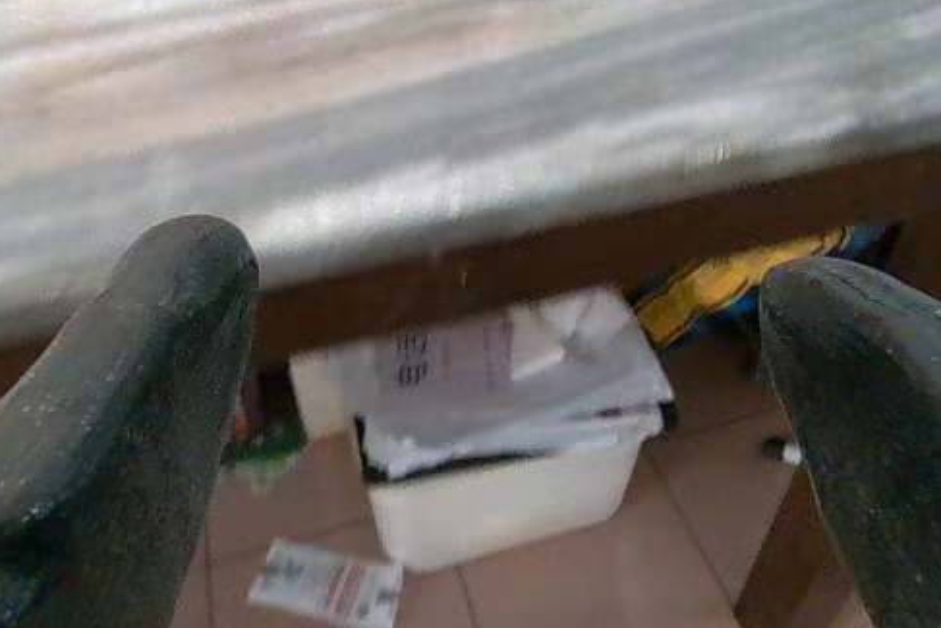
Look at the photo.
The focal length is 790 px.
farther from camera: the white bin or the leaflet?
The leaflet is deeper.
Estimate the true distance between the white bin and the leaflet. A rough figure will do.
Straight line: 29 centimeters.
